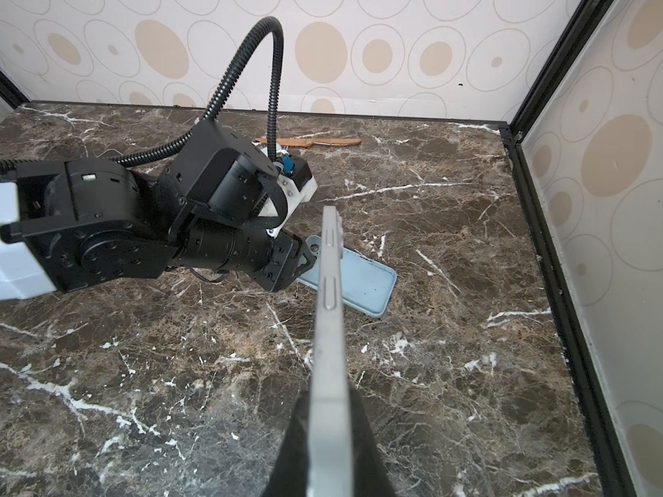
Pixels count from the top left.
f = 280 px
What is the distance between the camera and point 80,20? 0.544m
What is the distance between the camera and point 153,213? 0.227m
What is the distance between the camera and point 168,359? 0.365m
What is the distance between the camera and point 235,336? 0.377m
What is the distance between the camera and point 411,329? 0.376m
